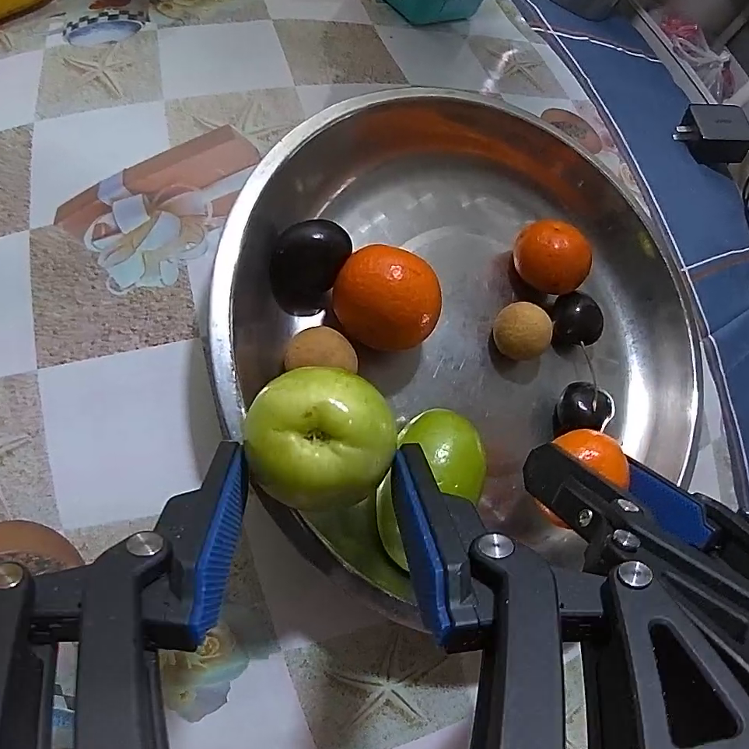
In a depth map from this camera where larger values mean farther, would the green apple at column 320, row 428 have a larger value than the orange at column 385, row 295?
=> no
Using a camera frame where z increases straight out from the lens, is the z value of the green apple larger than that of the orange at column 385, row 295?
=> no
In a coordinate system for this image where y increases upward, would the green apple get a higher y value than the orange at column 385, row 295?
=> no
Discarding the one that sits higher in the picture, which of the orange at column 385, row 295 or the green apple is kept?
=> the green apple
